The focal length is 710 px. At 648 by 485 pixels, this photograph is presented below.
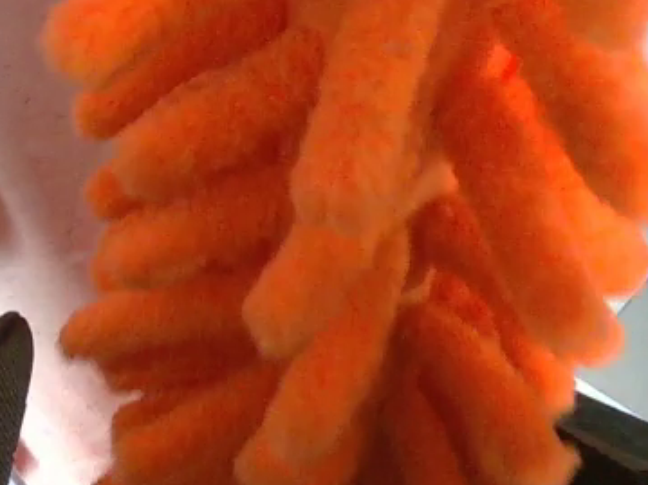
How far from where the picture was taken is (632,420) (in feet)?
0.311

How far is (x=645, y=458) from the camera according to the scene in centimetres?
7.8

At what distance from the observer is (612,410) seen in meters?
0.098

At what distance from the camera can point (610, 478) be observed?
0.075m

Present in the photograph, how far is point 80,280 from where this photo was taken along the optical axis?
0.175 meters

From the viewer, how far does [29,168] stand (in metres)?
0.150

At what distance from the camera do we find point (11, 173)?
0.148 meters

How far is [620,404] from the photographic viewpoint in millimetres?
455
